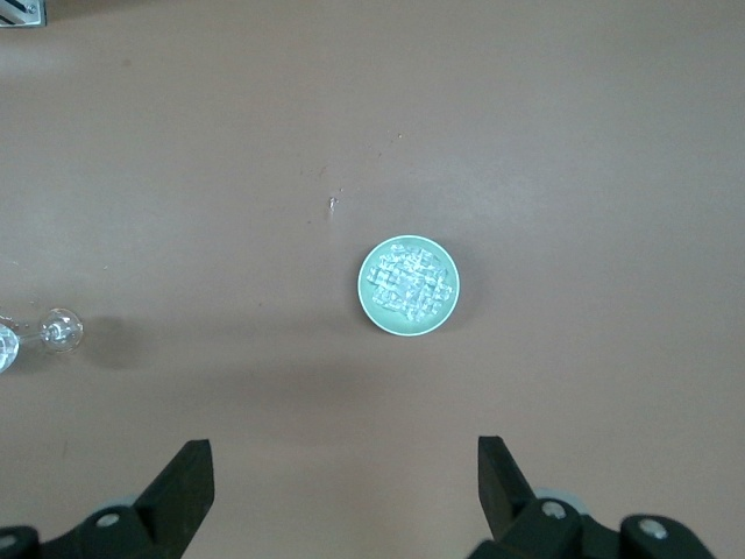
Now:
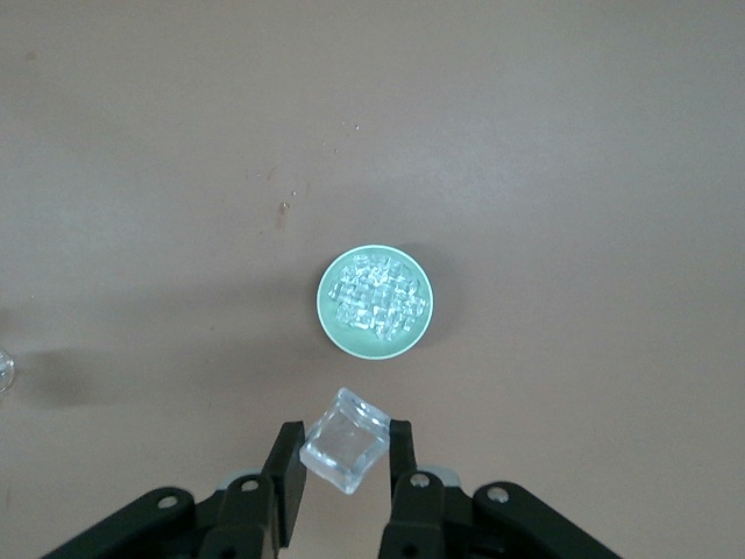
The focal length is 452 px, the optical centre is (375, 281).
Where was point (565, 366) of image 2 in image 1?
[572, 355]
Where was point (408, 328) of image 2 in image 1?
[435, 312]
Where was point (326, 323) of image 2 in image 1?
[364, 302]
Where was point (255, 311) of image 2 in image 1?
[300, 291]
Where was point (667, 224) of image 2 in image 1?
[667, 233]
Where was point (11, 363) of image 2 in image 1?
[80, 326]
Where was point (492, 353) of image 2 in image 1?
[508, 340]
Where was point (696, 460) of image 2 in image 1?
[689, 449]
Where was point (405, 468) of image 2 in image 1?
on the gripper
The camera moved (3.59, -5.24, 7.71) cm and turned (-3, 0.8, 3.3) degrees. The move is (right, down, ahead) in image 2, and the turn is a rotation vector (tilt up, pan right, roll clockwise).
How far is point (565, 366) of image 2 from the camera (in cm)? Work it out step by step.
Match in image 1: (572, 355)
Lens distortion: small
Without the rotation = (572, 355) rotated by (3, -0.8, -3.3) degrees = (566, 319)
Disparity in y = 319 - 366 = -47 px
Pixels from centre = 319 - 281 = 38 px
Depth = (focal length * move down - pixels from centre * move ahead) / disparity = (452 * (-5.24) - 38 * 7.71) / (-47) = (-2368.48 - 292.98) / (-47) = -2661.46 / (-47) = 56.6 cm
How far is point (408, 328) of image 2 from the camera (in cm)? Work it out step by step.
Match in image 1: (435, 312)
Lens distortion: small
Without the rotation = (435, 312) rotated by (3, -0.8, -3.3) degrees = (429, 285)
Disparity in y = 285 - 328 = -43 px
Pixels from centre = 285 - 281 = 4 px
Depth = (focal length * move down - pixels from centre * move ahead) / disparity = (452 * (-5.24) - 4 * 7.71) / (-43) = (-2368.48 - 30.84) / (-43) = -2399.32 / (-43) = 55.8 cm
